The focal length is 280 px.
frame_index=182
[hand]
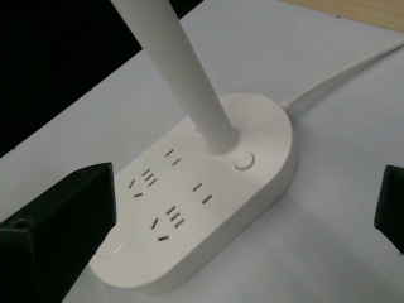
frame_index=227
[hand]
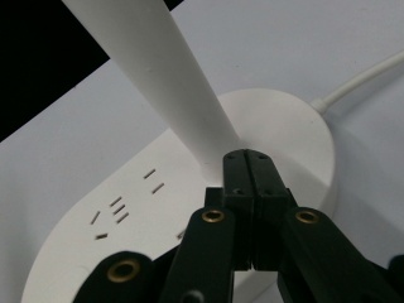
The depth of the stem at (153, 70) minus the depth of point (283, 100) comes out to -6.4 cm.
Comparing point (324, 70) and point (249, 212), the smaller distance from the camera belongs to point (249, 212).
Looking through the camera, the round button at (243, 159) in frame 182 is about 19.1 cm away.
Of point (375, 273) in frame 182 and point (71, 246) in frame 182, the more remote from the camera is point (375, 273) in frame 182.
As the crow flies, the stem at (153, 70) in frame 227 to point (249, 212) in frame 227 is 5.1 cm.
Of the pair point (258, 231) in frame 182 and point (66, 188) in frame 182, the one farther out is point (258, 231) in frame 182.
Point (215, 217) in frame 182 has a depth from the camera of 17.8 cm.
